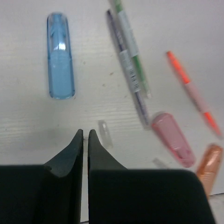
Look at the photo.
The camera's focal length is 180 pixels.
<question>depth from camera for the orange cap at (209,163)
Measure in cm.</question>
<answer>About 24.8 centimeters</answer>
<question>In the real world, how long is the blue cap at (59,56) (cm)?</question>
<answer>About 8.6 centimeters</answer>
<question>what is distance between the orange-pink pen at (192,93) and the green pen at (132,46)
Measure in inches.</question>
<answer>About 4.0 inches</answer>
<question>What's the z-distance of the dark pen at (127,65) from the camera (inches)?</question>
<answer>About 8.1 inches</answer>
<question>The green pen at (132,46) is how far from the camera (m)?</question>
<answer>About 0.201 meters</answer>
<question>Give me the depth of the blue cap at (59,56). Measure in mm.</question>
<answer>About 181 millimeters</answer>
